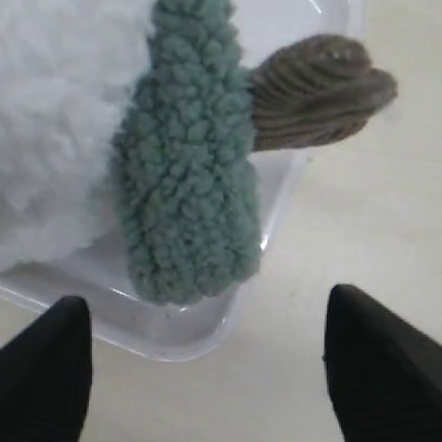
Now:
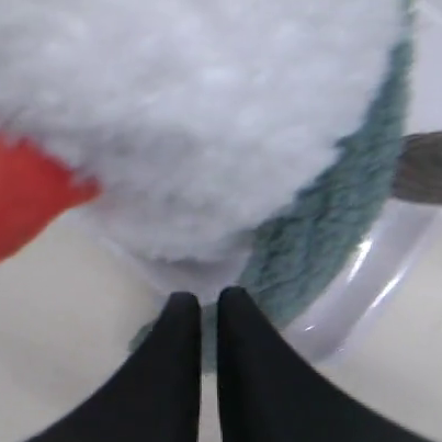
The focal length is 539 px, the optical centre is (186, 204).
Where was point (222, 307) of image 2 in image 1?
on the gripper
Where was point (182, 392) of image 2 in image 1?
on the gripper
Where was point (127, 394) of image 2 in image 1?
on the gripper
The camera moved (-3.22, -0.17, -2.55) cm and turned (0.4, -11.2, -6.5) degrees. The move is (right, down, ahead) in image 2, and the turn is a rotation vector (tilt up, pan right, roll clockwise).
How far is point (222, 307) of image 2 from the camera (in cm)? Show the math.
Match in image 1: it moves with the camera, so can't triangulate
Depth ≈ 10.6 cm
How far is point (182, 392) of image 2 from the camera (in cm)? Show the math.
Match in image 1: it moves with the camera, so can't triangulate
Depth ≈ 7.6 cm
